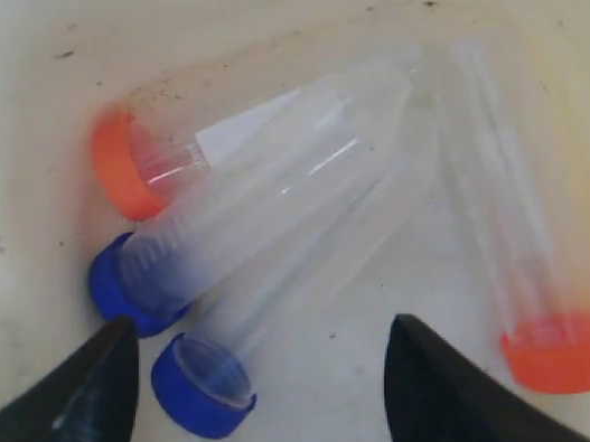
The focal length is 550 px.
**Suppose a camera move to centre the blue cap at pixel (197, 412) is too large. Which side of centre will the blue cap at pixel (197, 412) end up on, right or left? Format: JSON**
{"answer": "right"}

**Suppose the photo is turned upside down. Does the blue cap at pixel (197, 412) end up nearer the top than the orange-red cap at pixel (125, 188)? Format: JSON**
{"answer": "yes"}

